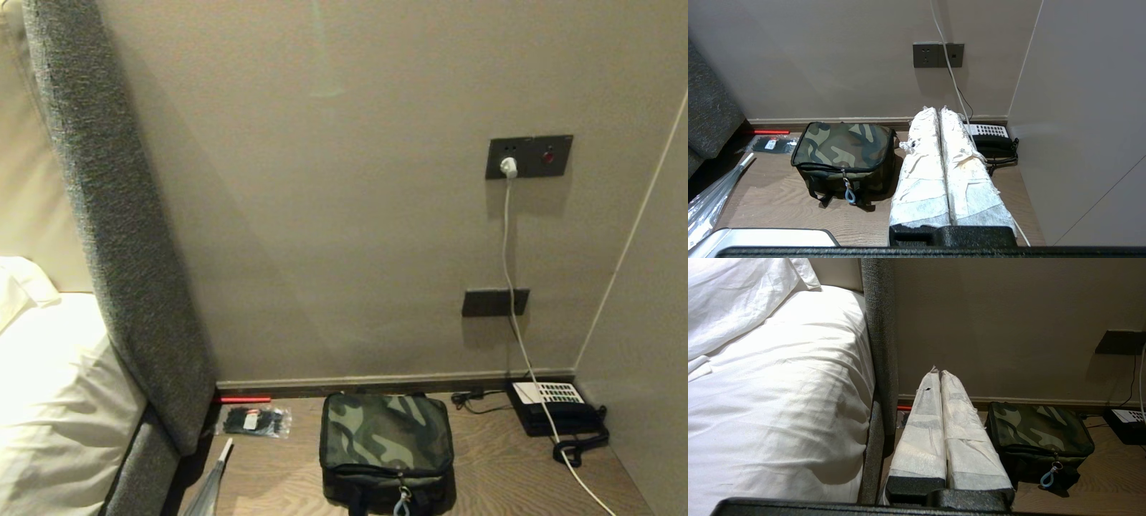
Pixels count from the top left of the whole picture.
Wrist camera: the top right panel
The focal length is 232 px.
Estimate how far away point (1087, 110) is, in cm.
50.9
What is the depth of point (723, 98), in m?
0.881
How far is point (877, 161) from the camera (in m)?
0.742
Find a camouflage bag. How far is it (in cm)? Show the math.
Position in the image: (844, 146)
Endpoints: (790, 161), (895, 165)
Span in pixels = √((895 − 790)² + (165 − 161)²) = 105 px
True span ≈ 34.5 cm
Distance = focal length × true span / span in pixels = 232 × 34.5 / 105 = 76.2 cm
